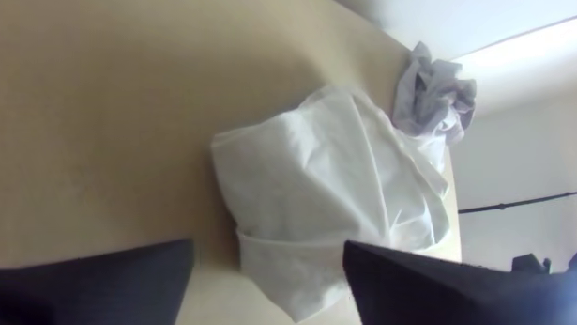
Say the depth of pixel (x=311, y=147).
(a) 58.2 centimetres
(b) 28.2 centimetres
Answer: (b) 28.2 centimetres
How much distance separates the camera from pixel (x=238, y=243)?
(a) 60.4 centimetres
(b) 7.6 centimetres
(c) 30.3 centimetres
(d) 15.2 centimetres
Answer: (c) 30.3 centimetres
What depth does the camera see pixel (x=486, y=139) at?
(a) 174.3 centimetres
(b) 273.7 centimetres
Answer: (a) 174.3 centimetres
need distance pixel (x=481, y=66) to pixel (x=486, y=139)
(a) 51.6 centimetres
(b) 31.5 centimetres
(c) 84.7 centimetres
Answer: (c) 84.7 centimetres
